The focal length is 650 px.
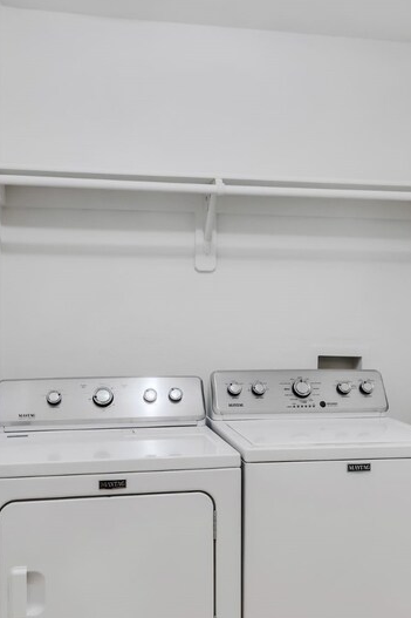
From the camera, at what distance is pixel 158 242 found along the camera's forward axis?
2.50 metres

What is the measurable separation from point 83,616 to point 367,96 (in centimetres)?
218

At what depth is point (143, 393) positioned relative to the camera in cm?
222

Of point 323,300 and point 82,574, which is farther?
point 323,300

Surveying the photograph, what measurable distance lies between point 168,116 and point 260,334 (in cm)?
91

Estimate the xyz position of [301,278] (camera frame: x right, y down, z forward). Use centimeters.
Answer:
(38, -12, 259)

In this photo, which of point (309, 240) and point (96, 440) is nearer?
point (96, 440)

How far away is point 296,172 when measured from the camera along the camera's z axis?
2619mm

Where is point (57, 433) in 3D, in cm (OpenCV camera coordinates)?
(-48, 41, 208)

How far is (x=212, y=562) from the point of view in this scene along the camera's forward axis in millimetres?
1683

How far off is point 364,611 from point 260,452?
54 centimetres

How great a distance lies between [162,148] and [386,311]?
3.63ft

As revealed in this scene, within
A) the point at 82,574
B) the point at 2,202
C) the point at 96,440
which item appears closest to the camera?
the point at 82,574

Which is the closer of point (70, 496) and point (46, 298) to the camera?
point (70, 496)

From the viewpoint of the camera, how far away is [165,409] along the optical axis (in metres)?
2.22

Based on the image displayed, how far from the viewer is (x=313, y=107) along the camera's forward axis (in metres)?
2.64

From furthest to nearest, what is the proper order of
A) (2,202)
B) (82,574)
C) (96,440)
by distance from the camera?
(2,202)
(96,440)
(82,574)

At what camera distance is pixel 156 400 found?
7.30ft

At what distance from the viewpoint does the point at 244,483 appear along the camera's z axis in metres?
1.73

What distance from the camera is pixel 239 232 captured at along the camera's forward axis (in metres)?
2.56

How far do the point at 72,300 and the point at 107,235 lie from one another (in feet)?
0.92

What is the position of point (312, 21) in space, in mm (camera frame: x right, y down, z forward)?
(404, -1078, 2534)

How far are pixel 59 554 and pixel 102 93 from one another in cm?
167
